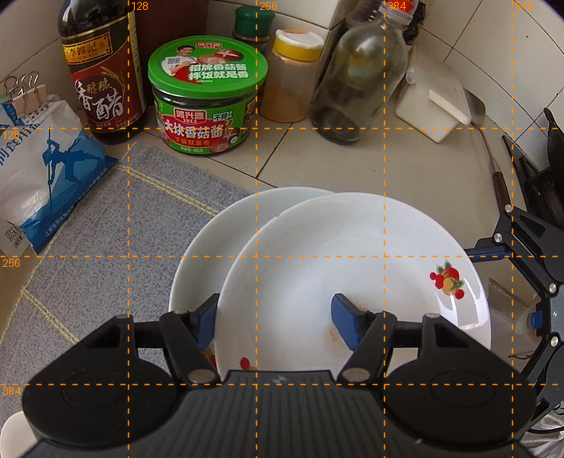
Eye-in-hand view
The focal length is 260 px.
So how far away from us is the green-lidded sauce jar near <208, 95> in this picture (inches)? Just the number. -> 6.5
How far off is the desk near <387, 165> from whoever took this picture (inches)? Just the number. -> 11.0
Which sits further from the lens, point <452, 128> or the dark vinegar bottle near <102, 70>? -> point <452, 128>
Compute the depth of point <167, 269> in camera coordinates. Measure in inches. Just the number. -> 7.0
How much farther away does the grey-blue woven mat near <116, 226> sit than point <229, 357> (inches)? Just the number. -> 2.3
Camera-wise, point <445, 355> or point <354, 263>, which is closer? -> point <445, 355>
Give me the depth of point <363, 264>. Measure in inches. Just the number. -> 6.5
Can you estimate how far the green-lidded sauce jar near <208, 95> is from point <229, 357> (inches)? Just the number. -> 6.7
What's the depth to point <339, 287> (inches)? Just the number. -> 6.3
